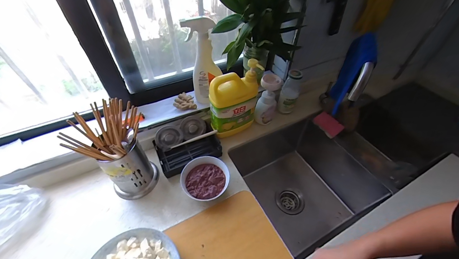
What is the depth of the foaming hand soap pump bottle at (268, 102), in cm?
66.5
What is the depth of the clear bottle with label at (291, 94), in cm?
69.4
